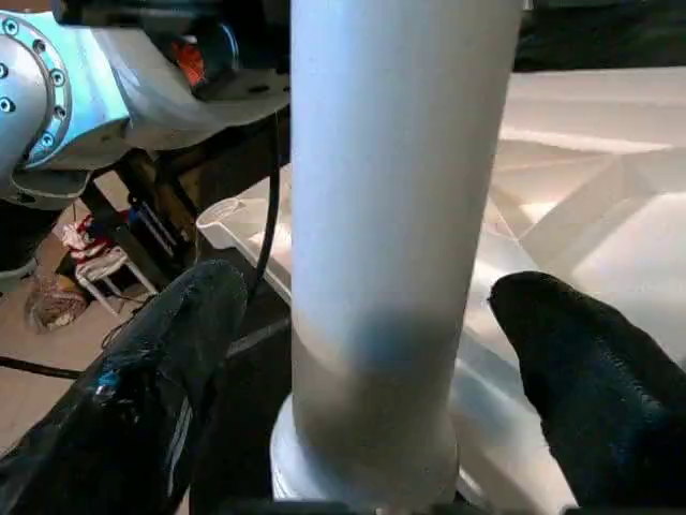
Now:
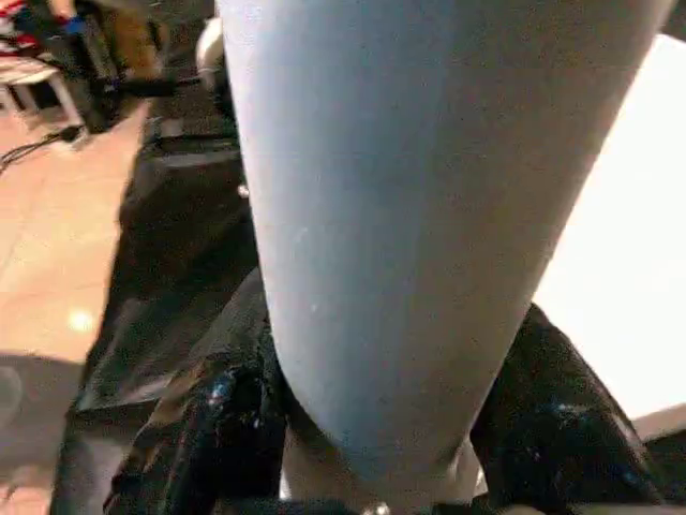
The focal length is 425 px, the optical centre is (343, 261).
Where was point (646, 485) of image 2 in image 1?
on the gripper
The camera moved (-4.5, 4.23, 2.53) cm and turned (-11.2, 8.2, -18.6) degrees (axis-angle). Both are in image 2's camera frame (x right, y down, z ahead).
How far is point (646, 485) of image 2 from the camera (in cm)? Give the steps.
Match in image 1: it moves with the camera, so can't triangulate
Depth by eye ≈ 5.4 cm
